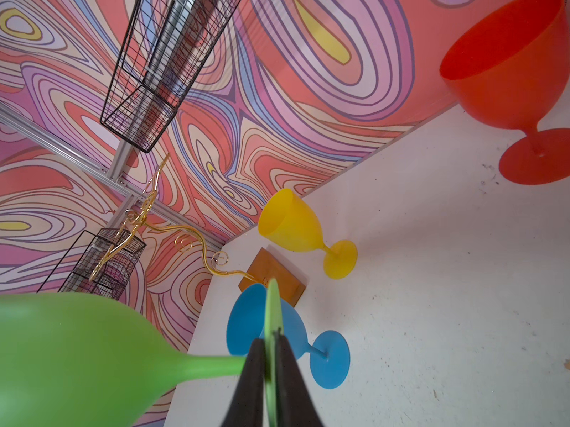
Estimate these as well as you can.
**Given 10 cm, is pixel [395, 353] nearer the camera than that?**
no

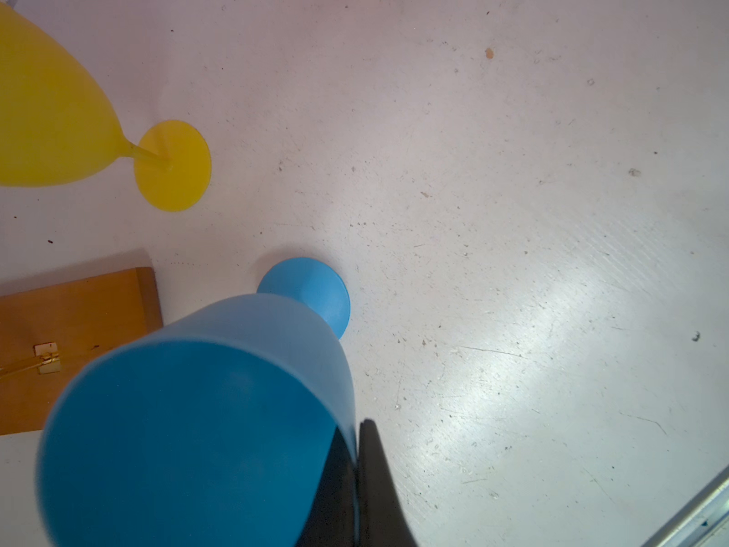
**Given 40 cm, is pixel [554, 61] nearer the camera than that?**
yes

